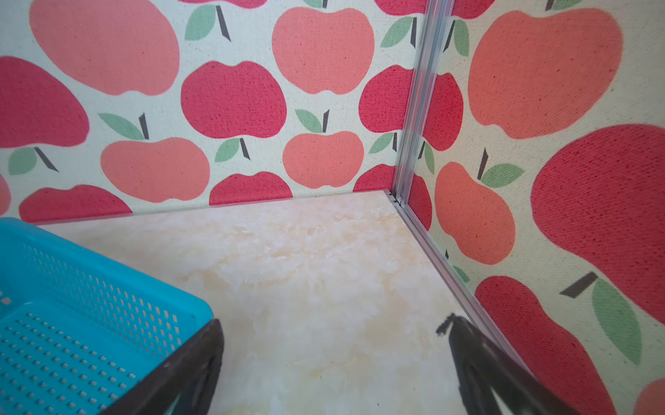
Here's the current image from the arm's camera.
Query: Checking: how far is the spot at pixel <515, 156> from the teal perforated basket at pixel <72, 287>?
Result: 22.5 inches
Query: Kindly provide the distance between the spot at pixel <307, 362> and the spot at pixel <283, 157>.
Result: 14.5 inches
Query: How far into the scene is the spot at pixel <515, 156>, counting from the camera?
Result: 12.1 inches
Query: camera to the teal perforated basket at pixel <72, 287> distance pls
Result: 10.8 inches
Query: Please identify which of the spot at pixel <574, 53> and the spot at pixel <308, 47> is nearest the camera.
Result: the spot at pixel <574, 53>
Query: Next, the distance between the spot at pixel <308, 47> and the spot at pixel <353, 105>.
Result: 5.2 inches
